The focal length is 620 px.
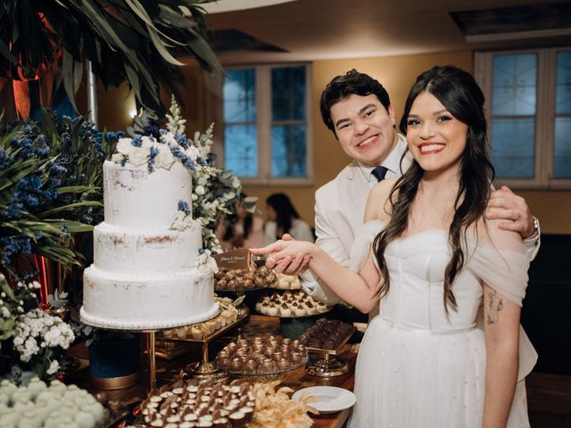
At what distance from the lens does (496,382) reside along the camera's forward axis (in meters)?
1.91

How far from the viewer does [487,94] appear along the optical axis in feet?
29.6

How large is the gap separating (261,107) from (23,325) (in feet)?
28.8

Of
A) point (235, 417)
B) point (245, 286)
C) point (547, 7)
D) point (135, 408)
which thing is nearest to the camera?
point (235, 417)

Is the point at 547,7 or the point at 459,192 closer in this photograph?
the point at 459,192

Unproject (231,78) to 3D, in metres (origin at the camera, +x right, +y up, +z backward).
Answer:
(-0.91, 2.29, -10.45)

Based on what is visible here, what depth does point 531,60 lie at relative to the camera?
8.80m

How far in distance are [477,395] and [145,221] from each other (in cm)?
119

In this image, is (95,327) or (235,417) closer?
(235,417)

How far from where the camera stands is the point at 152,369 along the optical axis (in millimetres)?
2221

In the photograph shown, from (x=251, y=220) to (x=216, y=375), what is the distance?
5.26 metres

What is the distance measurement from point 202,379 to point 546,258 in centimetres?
647

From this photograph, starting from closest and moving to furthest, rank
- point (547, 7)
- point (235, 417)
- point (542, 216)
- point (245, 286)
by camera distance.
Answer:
1. point (235, 417)
2. point (245, 286)
3. point (547, 7)
4. point (542, 216)

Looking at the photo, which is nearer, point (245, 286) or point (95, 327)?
point (95, 327)

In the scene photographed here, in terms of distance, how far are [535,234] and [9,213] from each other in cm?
160

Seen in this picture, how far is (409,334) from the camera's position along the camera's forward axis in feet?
6.73

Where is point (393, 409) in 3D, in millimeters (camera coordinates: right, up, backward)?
(362, -654, -2070)

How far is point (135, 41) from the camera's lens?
316 cm

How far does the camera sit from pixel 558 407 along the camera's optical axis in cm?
469

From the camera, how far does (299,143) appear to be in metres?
10.2

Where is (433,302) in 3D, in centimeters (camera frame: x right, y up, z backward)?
(48, -29, -201)

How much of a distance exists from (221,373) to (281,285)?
914mm

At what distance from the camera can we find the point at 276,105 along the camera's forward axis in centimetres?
1032
